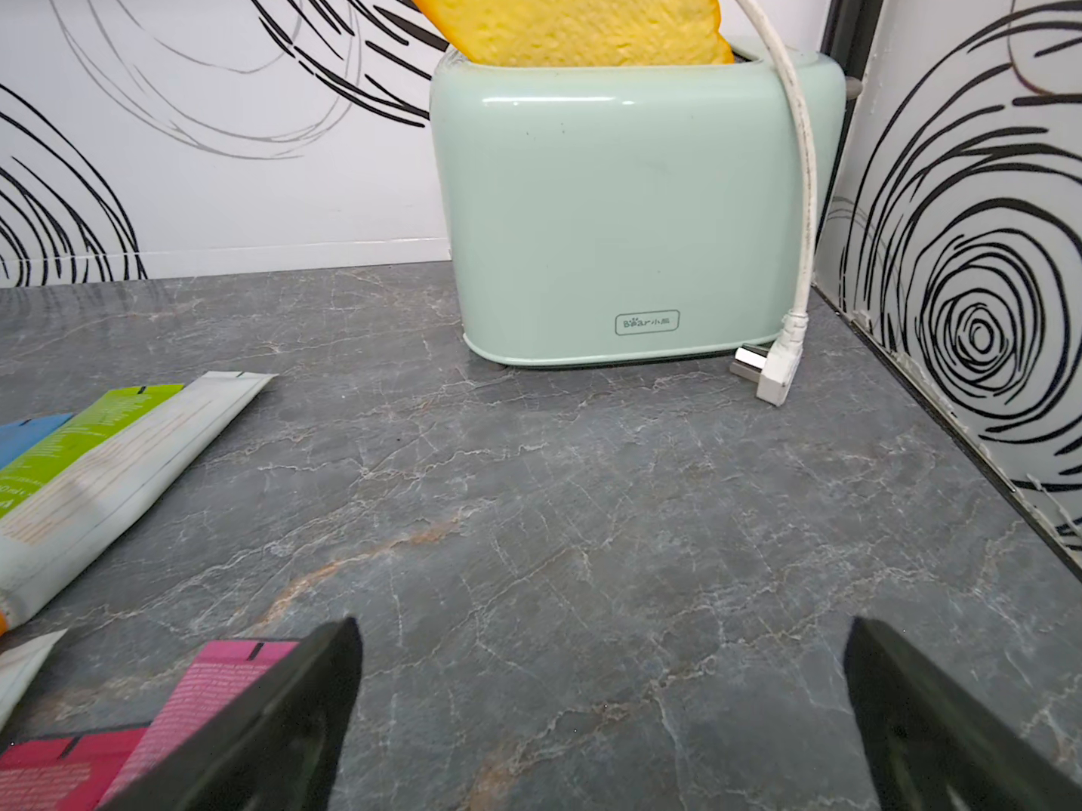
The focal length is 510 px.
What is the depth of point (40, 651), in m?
0.19
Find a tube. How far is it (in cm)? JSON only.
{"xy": [27, 557], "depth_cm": 20.2}
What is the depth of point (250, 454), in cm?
27.7
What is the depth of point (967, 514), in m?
0.25
